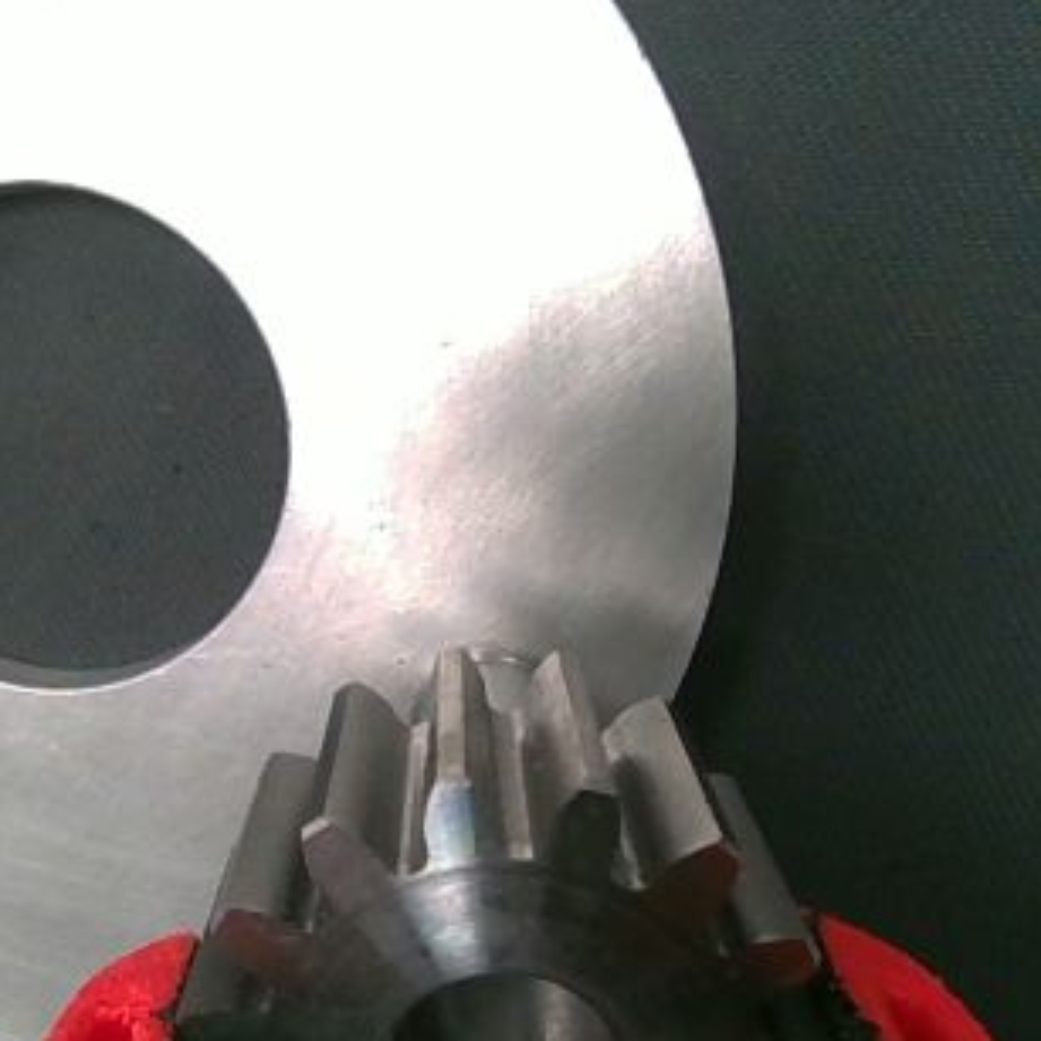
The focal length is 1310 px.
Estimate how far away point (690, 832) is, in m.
0.08
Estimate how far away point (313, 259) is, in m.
0.12
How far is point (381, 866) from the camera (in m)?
0.08
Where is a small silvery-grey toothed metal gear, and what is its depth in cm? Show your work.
Position in the image: (506, 964)
Endpoints: (186, 998), (818, 954)
Size in the image = sqrt((818 - 186)^2 + (998 - 954)^2) = 634 px
True size ≈ 3.9 cm
Depth = focal length * true size / size in the image = 1310 * 3.9 / 634 = 8.1 cm
